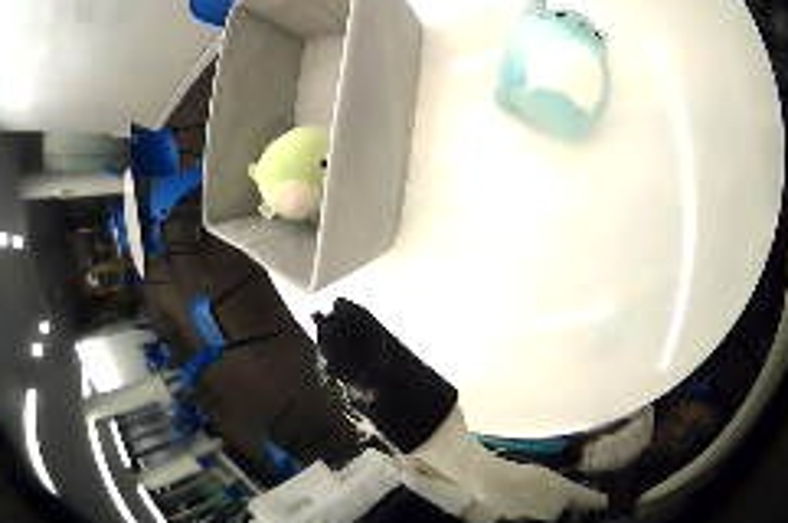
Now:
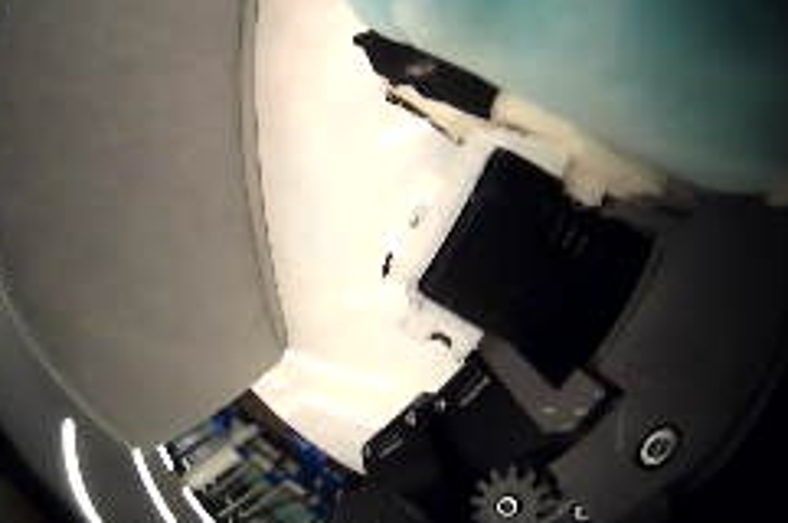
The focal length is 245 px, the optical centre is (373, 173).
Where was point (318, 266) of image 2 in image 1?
[441, 171]
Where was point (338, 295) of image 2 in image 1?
[449, 186]
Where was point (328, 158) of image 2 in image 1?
[457, 120]
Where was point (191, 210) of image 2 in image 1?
[397, 130]
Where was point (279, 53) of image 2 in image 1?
[435, 76]
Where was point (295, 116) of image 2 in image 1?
[442, 102]
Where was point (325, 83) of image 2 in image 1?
[459, 91]
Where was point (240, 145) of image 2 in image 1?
[411, 111]
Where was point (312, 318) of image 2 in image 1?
[426, 209]
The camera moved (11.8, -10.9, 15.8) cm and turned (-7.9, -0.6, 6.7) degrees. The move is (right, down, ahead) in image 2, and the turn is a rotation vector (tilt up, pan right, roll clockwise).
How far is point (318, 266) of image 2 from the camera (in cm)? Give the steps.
Match in image 1: (441, 171)
Lens distortion: small
With the camera's turn undone = (441, 171) rotated by (7.9, 0.6, -6.7) degrees = (442, 129)
Shift in y = 129 - 266 = -137 px
Pixels from centre = 129 - 173 = -44 px
Depth = (focal length · move down - pixels from centre · move ahead) / shift = (245 · (-10.9) - (-44) · 15.8) / (-137) = (-2670.5 - (-695.2)) / (-137) = -1975.3 / (-137) = 14.4 cm
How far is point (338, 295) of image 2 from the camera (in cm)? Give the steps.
Match in image 1: (449, 186)
Lens distortion: too large to triangulate
Depth ≈ 13.8 cm
